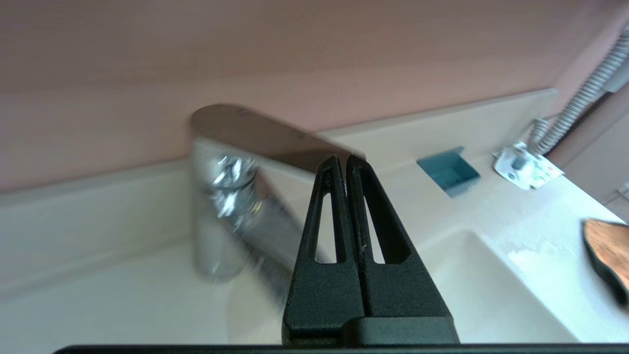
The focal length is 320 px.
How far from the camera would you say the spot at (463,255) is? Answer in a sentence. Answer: The depth is 484 millimetres.
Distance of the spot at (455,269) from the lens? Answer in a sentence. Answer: It's roughly 482 millimetres from the lens.
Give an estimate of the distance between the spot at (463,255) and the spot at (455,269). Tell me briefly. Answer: About 24 millimetres apart.
